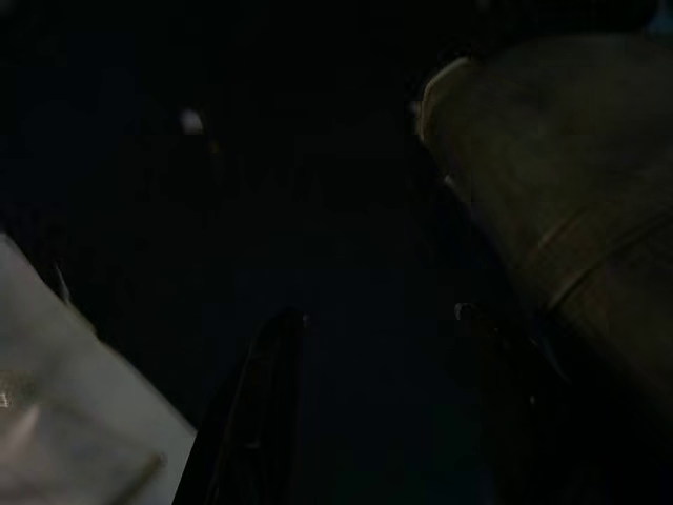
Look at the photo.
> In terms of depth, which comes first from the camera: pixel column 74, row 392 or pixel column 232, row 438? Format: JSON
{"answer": "pixel column 232, row 438"}
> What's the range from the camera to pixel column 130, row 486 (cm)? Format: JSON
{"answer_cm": 86.7}
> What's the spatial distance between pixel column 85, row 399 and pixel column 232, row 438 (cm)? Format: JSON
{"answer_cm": 93.9}
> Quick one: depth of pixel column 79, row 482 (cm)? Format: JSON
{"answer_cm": 85.5}
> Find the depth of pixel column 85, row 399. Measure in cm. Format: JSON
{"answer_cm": 82.8}
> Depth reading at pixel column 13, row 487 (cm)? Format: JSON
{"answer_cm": 87.2}
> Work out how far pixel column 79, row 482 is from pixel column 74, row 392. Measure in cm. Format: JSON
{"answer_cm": 19.2}
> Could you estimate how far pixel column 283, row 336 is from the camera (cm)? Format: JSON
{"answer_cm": 9.1}
